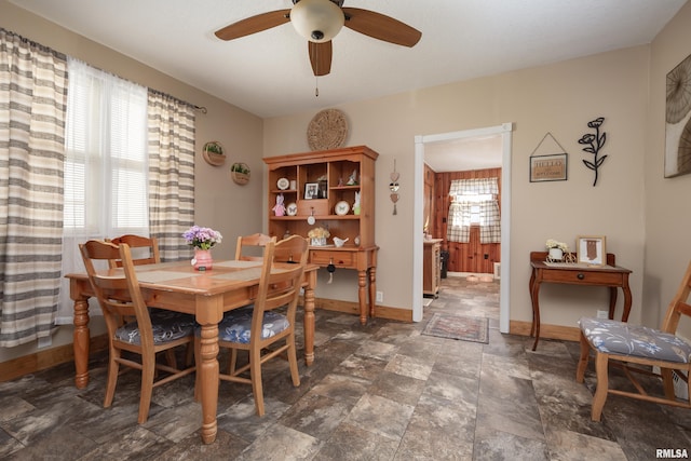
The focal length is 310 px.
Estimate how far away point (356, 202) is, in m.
3.465
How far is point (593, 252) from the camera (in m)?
2.621
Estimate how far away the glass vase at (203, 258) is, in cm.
209.6
